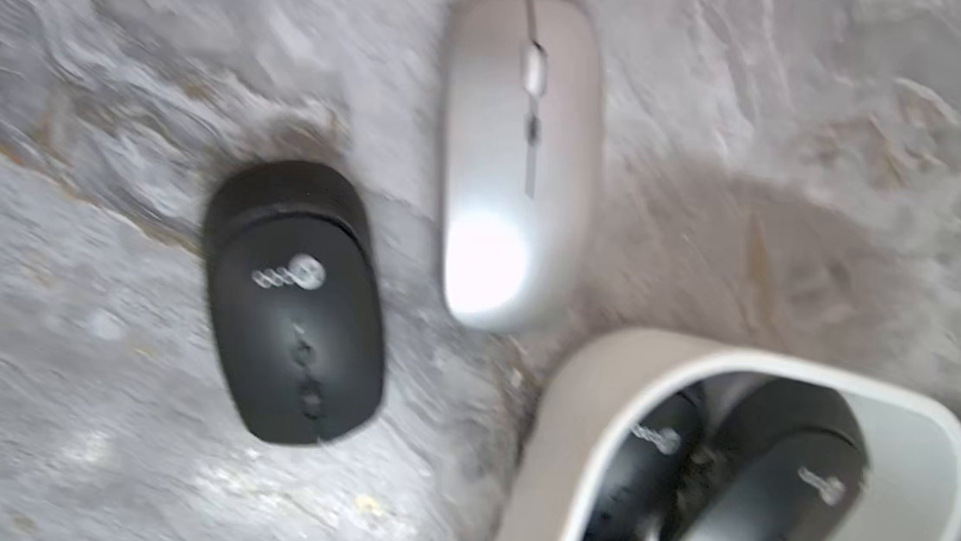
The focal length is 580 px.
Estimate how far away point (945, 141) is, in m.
0.247
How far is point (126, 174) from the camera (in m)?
0.195
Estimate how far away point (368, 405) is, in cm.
21.3
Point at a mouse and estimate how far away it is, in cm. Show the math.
Location: (523, 54)
Edge pixels: (444, 160), (600, 162)
Size in the image = sqrt((600 - 444)^2 + (162 - 160)^2) = 156 px
True size: about 5.4 cm
Depth = focal length * true size / size in the image = 580 * 5.4 / 156 = 20.1 cm
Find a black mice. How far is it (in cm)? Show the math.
Location: (288, 238)
Edge pixels: (272, 163), (315, 442)
Size in the image = sqrt((315 - 272)^2 + (442 - 163)^2) = 282 px
True size: about 9.4 cm
Depth = focal length * true size / size in the image = 580 * 9.4 / 282 = 19.3 cm
